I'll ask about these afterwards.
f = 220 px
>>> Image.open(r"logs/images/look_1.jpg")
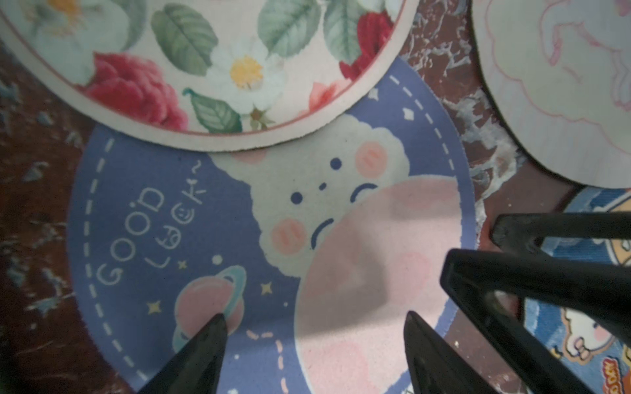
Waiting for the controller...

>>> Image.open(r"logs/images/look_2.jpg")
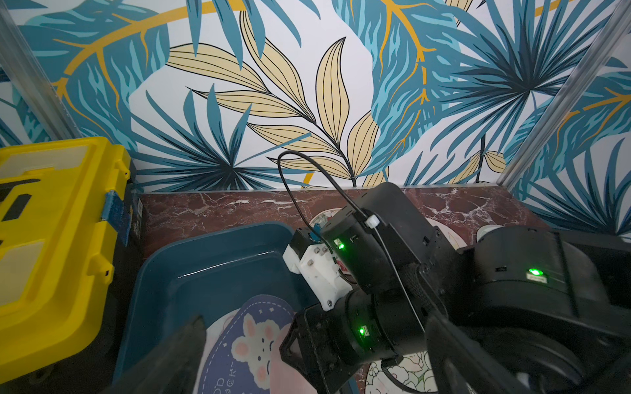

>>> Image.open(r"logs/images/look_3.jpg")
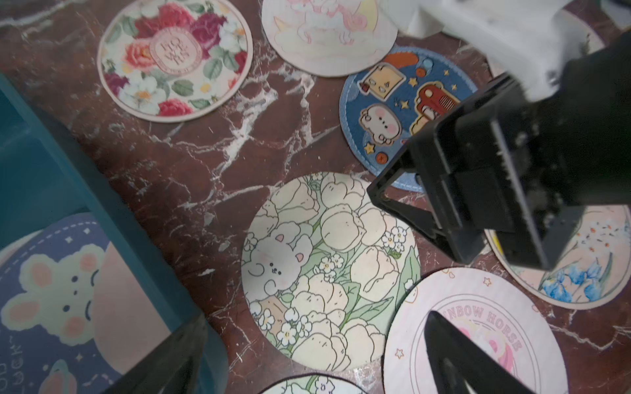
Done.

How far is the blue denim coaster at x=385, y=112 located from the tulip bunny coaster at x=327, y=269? 184mm
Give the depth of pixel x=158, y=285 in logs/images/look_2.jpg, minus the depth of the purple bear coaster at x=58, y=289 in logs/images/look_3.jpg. 167mm
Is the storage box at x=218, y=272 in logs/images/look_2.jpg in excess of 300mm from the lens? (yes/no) Yes
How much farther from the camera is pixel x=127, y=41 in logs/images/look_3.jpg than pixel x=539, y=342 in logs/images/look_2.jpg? 163mm
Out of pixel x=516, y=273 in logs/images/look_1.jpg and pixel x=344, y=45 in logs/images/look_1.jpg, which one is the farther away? Pixel x=344, y=45 in logs/images/look_1.jpg
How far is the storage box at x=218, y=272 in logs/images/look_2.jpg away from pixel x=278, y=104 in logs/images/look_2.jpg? 359mm
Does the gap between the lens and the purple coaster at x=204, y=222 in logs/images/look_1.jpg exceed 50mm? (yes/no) Yes
